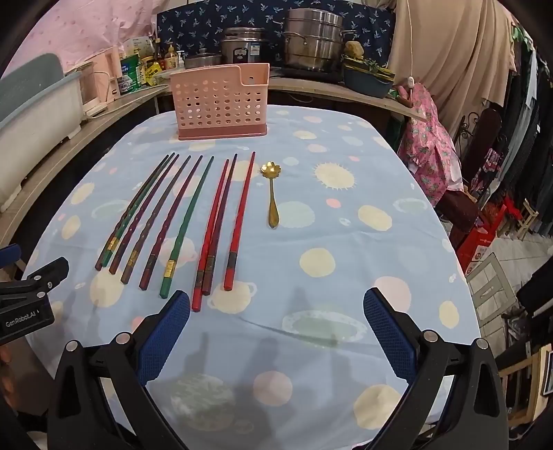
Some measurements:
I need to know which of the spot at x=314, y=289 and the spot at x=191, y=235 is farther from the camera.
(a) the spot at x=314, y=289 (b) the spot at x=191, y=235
b
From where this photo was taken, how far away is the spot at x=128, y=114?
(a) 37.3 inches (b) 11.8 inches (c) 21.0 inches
c
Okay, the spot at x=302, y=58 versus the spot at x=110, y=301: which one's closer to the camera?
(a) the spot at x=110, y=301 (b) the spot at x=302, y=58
a
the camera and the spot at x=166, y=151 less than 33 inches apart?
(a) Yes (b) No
a
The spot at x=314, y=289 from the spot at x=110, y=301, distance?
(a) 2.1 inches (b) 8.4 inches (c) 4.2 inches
b
